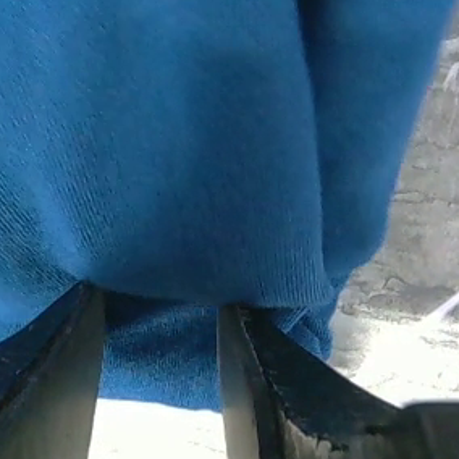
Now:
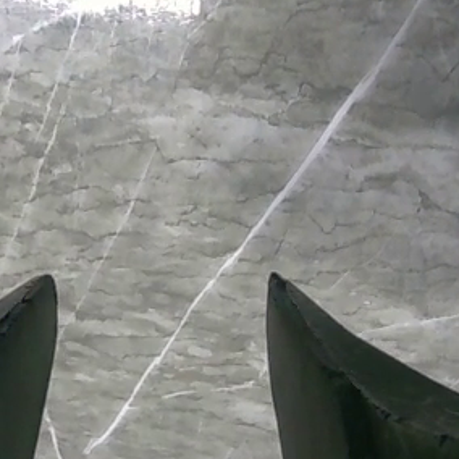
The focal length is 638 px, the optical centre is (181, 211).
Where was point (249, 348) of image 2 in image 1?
out of view
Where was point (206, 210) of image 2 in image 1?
hidden
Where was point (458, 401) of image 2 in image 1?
on the gripper
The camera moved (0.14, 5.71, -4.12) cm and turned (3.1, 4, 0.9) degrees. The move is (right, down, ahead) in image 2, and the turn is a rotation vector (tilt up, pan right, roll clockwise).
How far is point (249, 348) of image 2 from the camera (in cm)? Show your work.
In image 1: out of view, so can't triangulate
Depth ≈ 25.2 cm
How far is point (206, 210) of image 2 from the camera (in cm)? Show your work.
In image 1: hidden, so can't triangulate
Depth ≈ 21.6 cm
